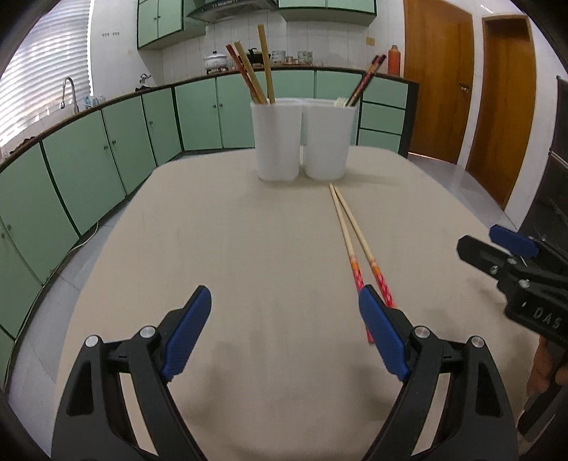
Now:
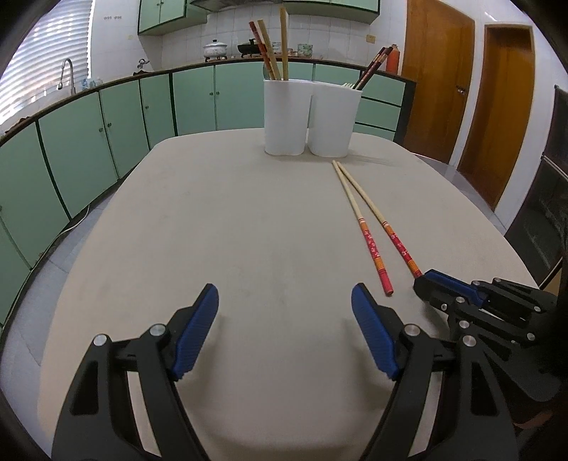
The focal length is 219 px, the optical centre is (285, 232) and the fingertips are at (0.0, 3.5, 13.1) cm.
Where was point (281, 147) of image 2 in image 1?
[274, 172]
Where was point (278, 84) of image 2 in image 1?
[264, 109]
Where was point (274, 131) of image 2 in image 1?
[266, 156]
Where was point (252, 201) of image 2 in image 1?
[243, 237]
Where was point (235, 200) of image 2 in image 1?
[228, 235]
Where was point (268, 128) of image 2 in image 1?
[260, 153]
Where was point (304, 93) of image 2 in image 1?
[293, 115]
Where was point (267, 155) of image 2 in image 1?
[261, 181]
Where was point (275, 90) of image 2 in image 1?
[262, 114]
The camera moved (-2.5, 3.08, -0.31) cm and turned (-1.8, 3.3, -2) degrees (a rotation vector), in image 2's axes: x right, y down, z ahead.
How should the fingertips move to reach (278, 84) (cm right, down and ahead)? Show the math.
In image 1: (264, 109)
Lens distortion: large, but it mostly cancels out here
Corrected for the turn = (264, 109) rotated by (1.8, -3.3, 2) degrees = (255, 98)
Parallax in x = 255 − 278 = -23 px
Pixels from centre = 255 − 285 = -30 px
Depth = (focal length × move right − pixels from centre × move ahead) ÷ parallax = (219 × (-2.5) − (-30) × (-0.31)) ÷ (-23) = (-547.5 − 9.3) ÷ (-23) = -556.8 ÷ (-23) = 24.2 cm
Right of the camera ≈ -1.0 cm
Down from the camera ≈ -19.6 cm
Offset = (right, down, depth) − fingertips = (-1.0, -19.6, 24.2) − (0.0, 3.5, 13.1) = (-1.0, -23.1, 11.1) cm
Between the fingers? no
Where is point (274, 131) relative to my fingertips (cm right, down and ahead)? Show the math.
In image 1: (266, 156)
Lens distortion: small
Corrected for the turn = (266, 156) rotated by (1.8, -3.3, 2) degrees = (256, 147)
Parallax in x = 256 − 274 = -18 px
Pixels from centre = 256 − 285 = -29 px
Depth = (focal length × move right − pixels from centre × move ahead) ÷ parallax = (219 × (-2.5) − (-29) × (-0.31)) ÷ (-18) = (-547.5 − 8.99) ÷ (-18) = -556.49 ÷ (-18) = 30.9 cm
Right of the camera ≈ -1.6 cm
Down from the camera ≈ -15.5 cm
Offset = (right, down, depth) − fingertips = (-1.6, -15.5, 30.9) − (0.0, 3.5, 13.1) = (-1.6, -19.0, 17.8) cm
Between the fingers? no
